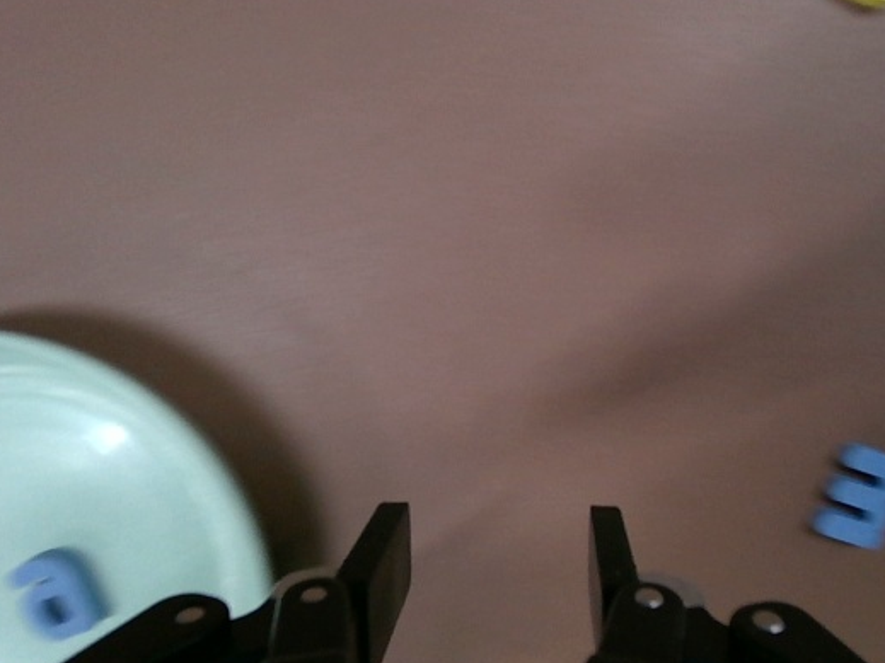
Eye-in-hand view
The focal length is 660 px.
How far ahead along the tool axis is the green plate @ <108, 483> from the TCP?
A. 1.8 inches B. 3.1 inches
B
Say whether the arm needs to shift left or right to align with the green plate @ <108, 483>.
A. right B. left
B
